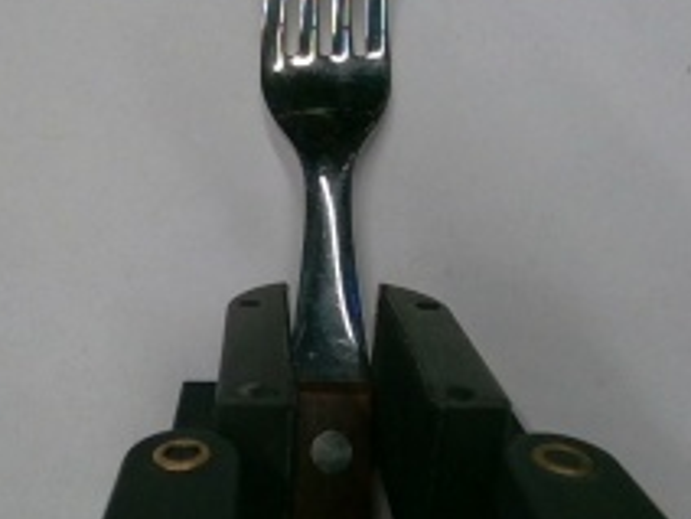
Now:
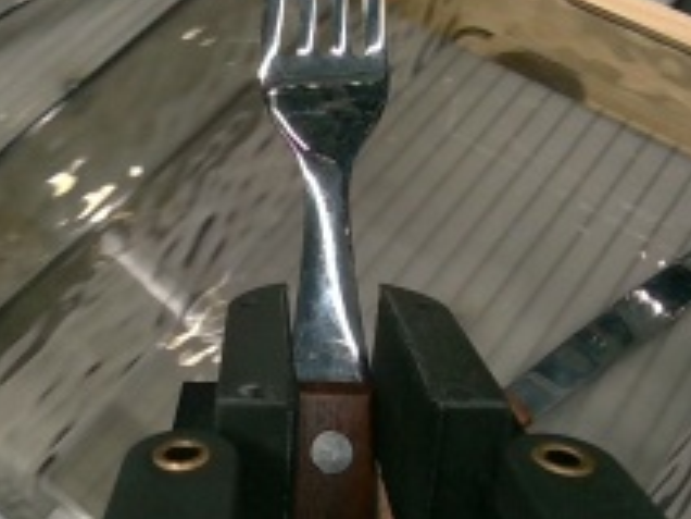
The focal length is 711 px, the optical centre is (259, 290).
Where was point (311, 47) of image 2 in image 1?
moved
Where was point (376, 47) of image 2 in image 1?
moved
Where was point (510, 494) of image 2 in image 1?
on the gripper
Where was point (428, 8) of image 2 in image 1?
out of view
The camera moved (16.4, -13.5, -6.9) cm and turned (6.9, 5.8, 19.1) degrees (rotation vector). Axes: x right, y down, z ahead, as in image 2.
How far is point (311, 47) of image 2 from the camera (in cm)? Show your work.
Same point in image 1: it moved, so can't triangulate
Depth by eye ≈ 11.7 cm
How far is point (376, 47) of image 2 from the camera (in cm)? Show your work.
Same point in image 1: it moved, so can't triangulate
Depth by eye ≈ 11.5 cm
